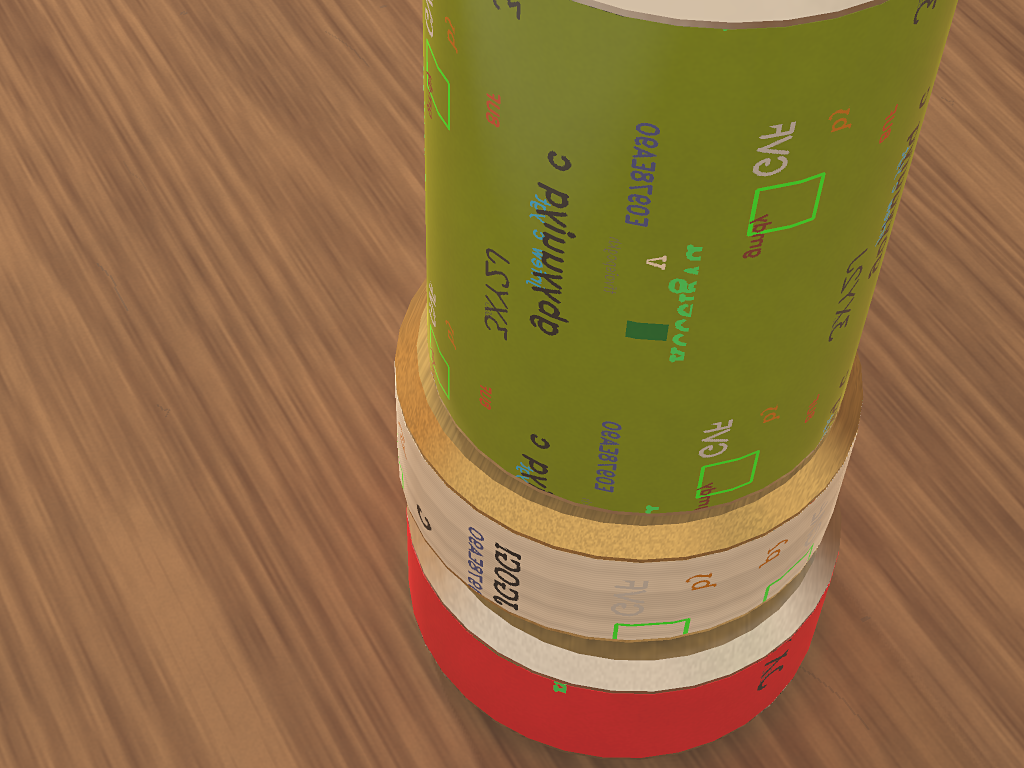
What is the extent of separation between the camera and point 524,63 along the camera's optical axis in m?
0.21

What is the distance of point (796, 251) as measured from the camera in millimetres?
235

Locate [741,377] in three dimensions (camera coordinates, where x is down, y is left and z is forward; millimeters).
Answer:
(-1, -34, 254)

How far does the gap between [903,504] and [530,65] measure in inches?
7.52

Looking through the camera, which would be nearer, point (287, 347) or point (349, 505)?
point (349, 505)

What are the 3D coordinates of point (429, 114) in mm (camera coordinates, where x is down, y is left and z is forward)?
(-39, 12, 249)

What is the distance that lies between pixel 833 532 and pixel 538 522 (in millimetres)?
72

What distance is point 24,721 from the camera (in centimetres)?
33.5

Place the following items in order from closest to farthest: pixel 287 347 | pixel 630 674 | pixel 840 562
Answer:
pixel 630 674 < pixel 840 562 < pixel 287 347

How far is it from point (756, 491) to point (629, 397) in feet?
0.13

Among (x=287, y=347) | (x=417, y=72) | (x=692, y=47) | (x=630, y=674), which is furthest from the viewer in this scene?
(x=417, y=72)

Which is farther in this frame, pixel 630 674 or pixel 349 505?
pixel 349 505

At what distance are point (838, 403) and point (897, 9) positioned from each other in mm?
94

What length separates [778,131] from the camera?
0.21m

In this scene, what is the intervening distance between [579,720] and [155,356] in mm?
139

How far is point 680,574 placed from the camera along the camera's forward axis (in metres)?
0.29

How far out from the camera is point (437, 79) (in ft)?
0.78

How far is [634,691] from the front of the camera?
1.010 feet

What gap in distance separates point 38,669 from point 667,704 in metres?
0.13

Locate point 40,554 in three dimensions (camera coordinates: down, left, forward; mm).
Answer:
(36, 99, 359)

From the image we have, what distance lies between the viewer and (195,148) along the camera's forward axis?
0.44 meters

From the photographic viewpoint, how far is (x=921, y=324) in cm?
40.7
